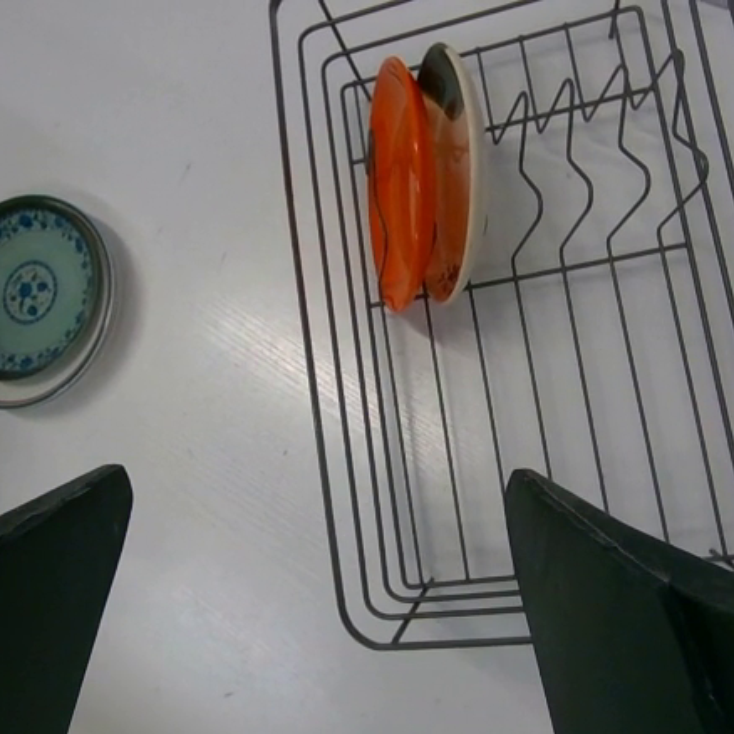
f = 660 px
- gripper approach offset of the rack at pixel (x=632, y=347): 219 mm
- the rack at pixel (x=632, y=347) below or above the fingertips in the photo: above
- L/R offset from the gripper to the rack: 194 mm to the right
